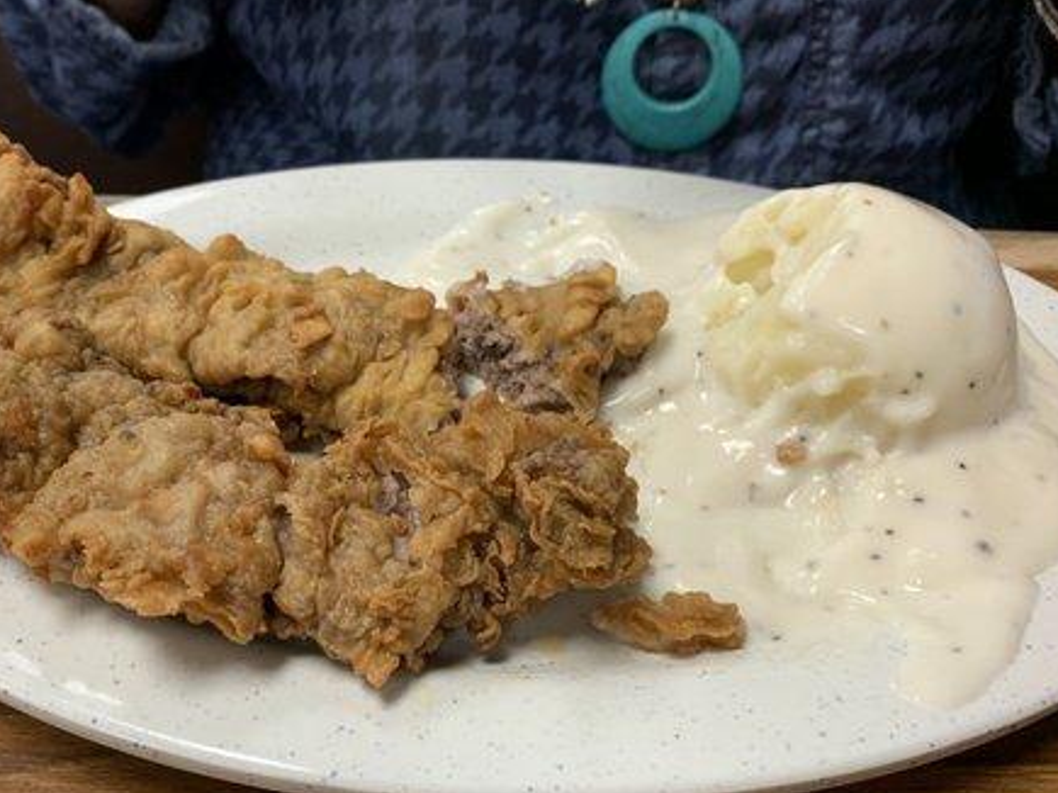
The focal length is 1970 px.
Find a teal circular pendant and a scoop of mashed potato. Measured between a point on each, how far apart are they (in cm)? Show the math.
Teal circular pendant: pixel (672, 113), depth ≈ 60.1 cm
Scoop of mashed potato: pixel (859, 317), depth ≈ 48.7 cm
Gap across the image ≈ 7.6 cm
Depth gap = 60.1 - 48.7 = 11.4 cm
Total distance = √(gap across the image² + depth gap²) = √(7.6² + 11.4²) = 13.7 cm
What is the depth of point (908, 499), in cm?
47.7
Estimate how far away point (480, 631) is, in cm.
44.4
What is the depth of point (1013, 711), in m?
0.428
